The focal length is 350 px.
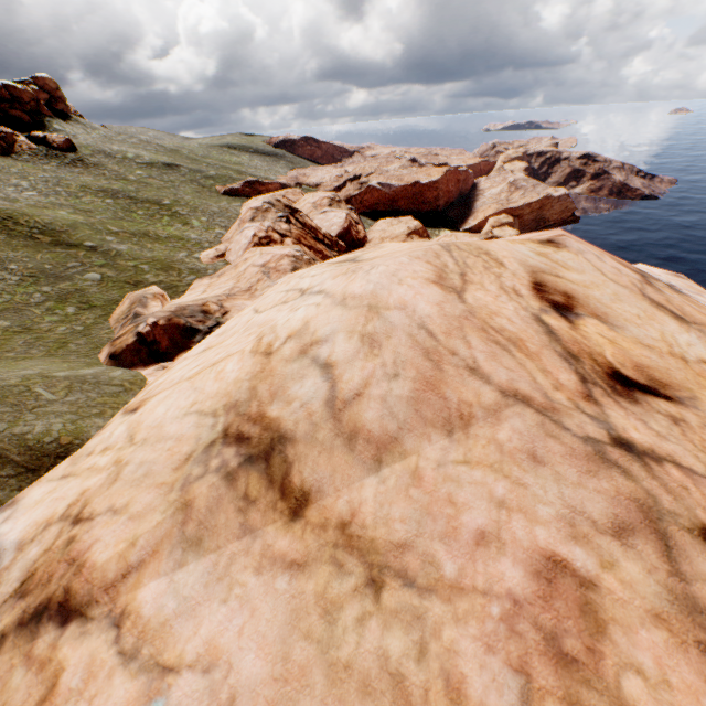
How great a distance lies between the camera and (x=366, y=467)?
11.0 ft

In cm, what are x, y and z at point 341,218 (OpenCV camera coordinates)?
(-171, -1984, 5225)

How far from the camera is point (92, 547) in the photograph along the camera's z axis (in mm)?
3279

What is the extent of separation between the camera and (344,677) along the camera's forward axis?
91.8 inches

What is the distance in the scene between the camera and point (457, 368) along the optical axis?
385 cm

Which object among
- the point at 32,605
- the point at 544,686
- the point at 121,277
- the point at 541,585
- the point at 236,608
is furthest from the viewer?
the point at 121,277

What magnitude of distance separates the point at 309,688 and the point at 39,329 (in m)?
30.5

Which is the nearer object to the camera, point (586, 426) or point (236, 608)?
point (236, 608)

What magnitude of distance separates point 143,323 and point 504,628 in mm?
25526

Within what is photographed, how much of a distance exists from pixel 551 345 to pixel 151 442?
16.6 feet

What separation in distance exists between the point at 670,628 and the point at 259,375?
13.6ft

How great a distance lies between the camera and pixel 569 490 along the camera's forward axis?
2.98m

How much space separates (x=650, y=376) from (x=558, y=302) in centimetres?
152

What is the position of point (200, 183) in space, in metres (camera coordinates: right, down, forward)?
(-28.13, -31.18, 65.00)

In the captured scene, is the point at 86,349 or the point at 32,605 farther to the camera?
the point at 86,349

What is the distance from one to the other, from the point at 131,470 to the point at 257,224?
42090mm

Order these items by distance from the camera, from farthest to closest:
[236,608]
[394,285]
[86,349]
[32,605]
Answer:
[86,349] → [394,285] → [32,605] → [236,608]

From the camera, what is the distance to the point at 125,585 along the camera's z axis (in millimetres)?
3021

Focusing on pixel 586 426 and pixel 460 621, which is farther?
pixel 586 426

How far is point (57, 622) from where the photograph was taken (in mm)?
2924

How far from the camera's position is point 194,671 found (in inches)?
99.1

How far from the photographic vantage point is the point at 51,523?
377 centimetres

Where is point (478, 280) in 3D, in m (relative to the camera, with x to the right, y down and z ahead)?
(1.86, -1.07, 5.23)
